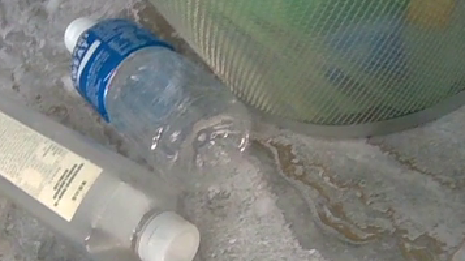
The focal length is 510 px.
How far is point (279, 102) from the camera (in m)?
0.28
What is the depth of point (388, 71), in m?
0.23
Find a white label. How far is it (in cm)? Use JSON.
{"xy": [43, 168], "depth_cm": 29.2}
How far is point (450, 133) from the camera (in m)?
0.27
